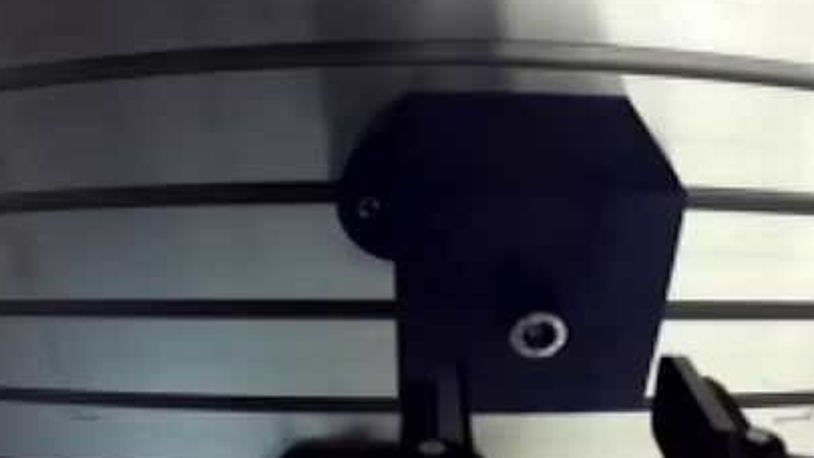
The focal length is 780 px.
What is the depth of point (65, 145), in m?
0.250
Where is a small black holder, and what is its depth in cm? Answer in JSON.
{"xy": [515, 195], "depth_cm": 18.8}
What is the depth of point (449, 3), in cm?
22.5
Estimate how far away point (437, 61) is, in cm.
23.8
